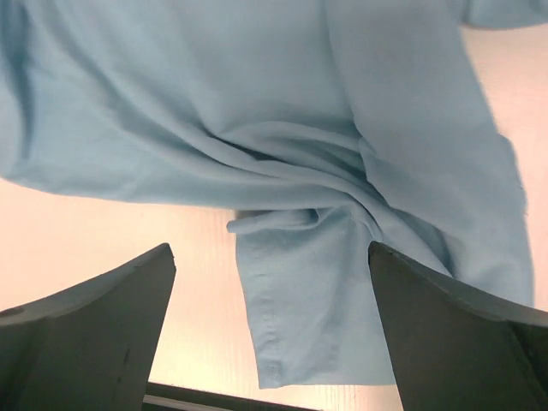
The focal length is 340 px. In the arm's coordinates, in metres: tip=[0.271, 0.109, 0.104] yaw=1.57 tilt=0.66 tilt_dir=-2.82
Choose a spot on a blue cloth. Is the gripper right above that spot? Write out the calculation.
Blue cloth: at (331, 119)
Spot straight below the gripper: (306, 201)
Offset right in the picture ≈ 0.017 m
Offset up in the picture ≈ 0.056 m
Picture right, in the arm's axes = (cos(yaw), sin(yaw)) = (cos(1.57), sin(1.57)) = (0.001, 1.000)
Picture up, in the arm's axes = (-sin(yaw), cos(yaw)) = (-1.000, 0.001)
Move = offset right × picture right + offset up × picture up = 0.017 × (0.001, 1.000) + 0.056 × (-1.000, 0.001) = (-0.056, 0.017) m
Target = tip + move = (0.271, 0.109) + (-0.056, 0.017) = (0.215, 0.126) m
Length of the move = √((-0.056)² + 0.017²) = 0.059 m
Lined up (within 0.02 m)? 0.059 ≥ 0.02, so no
